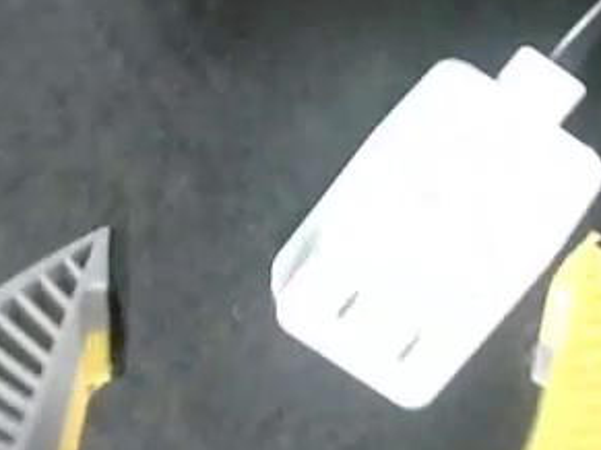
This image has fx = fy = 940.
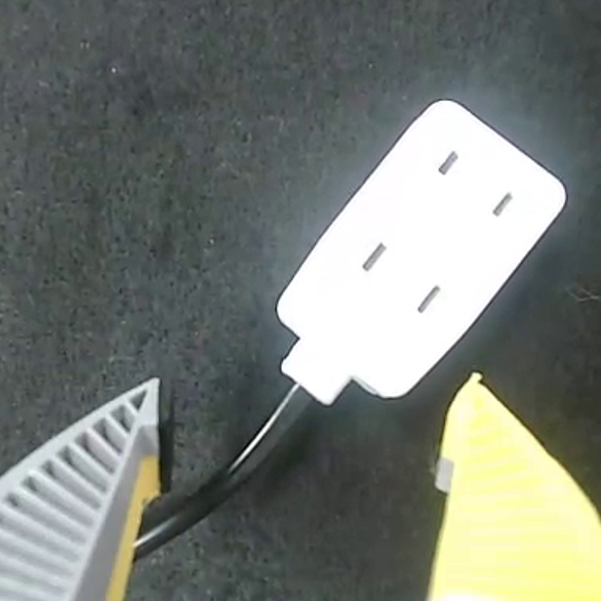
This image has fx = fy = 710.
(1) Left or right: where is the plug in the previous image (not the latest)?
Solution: right
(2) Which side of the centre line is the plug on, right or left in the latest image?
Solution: right
